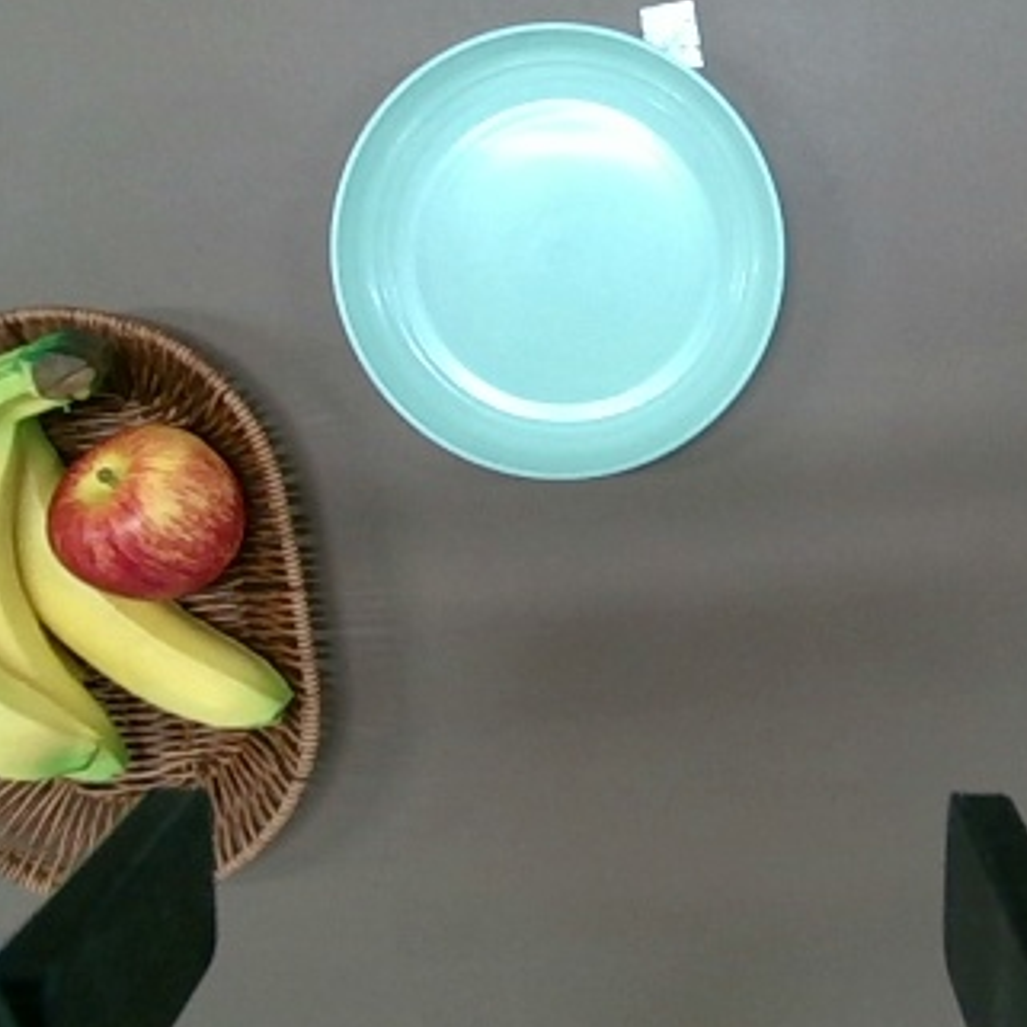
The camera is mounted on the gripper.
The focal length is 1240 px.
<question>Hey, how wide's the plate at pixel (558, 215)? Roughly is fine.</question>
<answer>About 8 inches</answer>
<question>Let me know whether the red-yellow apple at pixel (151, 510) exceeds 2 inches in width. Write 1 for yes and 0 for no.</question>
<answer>1</answer>
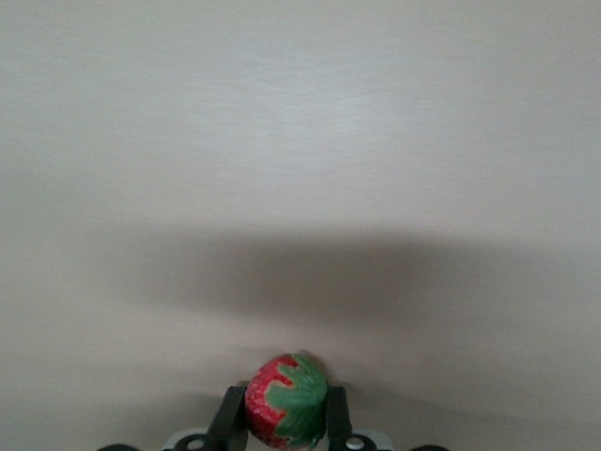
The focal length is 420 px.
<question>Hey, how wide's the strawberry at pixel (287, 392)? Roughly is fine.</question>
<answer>About 1 inch</answer>
